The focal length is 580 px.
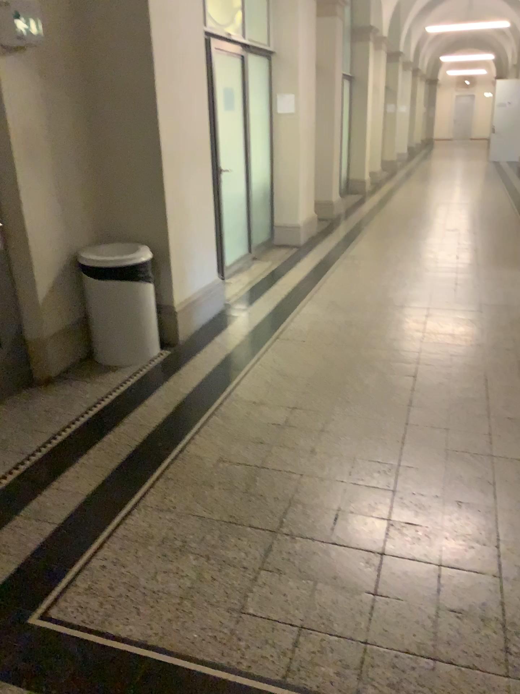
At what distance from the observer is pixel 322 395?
130 inches

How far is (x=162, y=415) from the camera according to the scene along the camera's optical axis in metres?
3.13

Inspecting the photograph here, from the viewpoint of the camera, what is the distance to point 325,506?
2.36 meters

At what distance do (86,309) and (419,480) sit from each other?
2356mm

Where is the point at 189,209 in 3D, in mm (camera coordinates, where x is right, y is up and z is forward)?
(-505, 952, 4199)

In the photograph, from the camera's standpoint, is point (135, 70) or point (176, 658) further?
point (135, 70)

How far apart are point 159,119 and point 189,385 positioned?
1733 mm

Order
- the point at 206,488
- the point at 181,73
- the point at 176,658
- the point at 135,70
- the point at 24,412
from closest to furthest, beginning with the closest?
the point at 176,658 < the point at 206,488 < the point at 24,412 < the point at 135,70 < the point at 181,73

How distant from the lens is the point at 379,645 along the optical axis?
5.70 feet

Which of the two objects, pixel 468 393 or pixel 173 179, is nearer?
pixel 468 393

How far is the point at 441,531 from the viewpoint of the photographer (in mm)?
2199

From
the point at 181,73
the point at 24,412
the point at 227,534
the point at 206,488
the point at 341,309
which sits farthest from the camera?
the point at 341,309

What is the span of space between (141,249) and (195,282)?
731 millimetres

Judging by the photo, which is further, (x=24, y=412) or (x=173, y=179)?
(x=173, y=179)

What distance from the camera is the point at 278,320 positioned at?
452 cm

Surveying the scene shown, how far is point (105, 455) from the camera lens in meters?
2.76

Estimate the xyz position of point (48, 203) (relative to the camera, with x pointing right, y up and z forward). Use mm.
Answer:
(-1260, 815, 3453)

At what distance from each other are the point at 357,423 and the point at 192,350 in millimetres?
1454

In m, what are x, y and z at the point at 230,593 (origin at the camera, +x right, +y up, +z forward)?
(-0.10, -0.86, 1.94)

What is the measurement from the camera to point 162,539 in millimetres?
2195

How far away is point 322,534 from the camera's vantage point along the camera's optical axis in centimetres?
220

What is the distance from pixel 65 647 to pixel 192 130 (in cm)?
337

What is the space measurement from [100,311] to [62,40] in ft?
5.29
